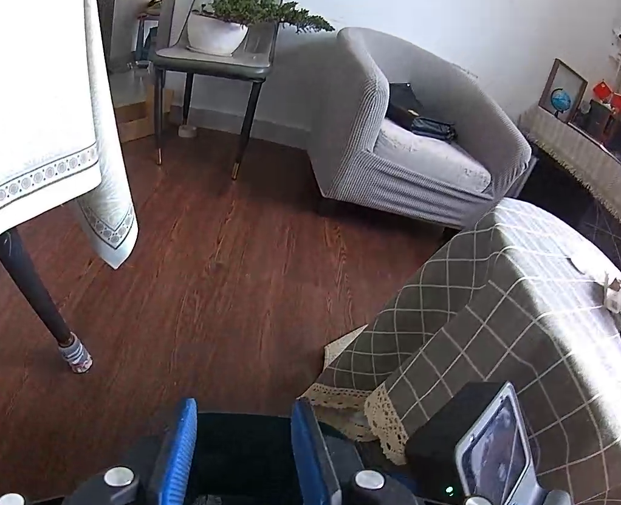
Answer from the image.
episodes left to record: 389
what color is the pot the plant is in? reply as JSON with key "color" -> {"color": "white"}
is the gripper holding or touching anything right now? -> No, the gripper is open with nothing between its fingers.
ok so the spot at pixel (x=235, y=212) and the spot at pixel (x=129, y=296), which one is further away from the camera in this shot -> the spot at pixel (x=235, y=212)
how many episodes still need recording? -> There are 389 episodes left to record.
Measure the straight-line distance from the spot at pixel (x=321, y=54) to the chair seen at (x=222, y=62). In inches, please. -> 21.8 in
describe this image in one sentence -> A gripper looks out over a room with a dark reddish wood floor, cloth-covered furniture, a fabric-covered armchair with a black bag on it, and a potted plant sitting on a chair.
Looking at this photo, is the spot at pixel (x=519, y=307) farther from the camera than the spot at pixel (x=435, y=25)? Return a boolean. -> false
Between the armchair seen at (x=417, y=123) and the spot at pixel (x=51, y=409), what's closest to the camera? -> the spot at pixel (x=51, y=409)
